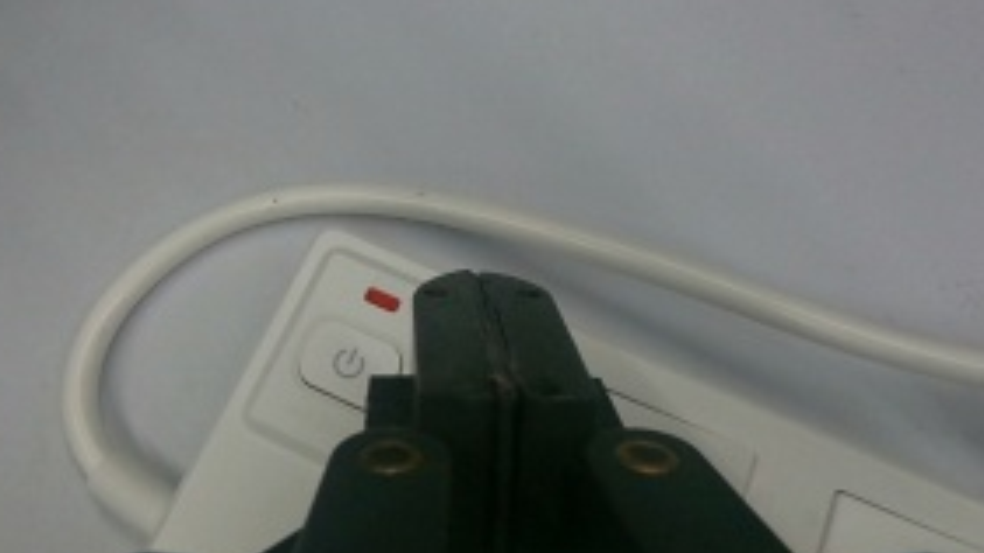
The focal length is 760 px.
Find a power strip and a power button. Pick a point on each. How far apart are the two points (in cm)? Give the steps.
Power strip: at (856, 512), depth ≈ 13.1 cm
Power button: at (344, 355), depth ≈ 14.0 cm
Offset in the image plane ≈ 9.3 cm
Depth offset = 14.0 - 13.1 = 0.9 cm
Distance = √(offset in the image plane² + depth offset²) = √(9.3² + 0.9²) = 9.3 cm
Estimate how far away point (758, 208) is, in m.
0.18
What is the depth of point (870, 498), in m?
0.13
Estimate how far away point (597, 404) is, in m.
0.07
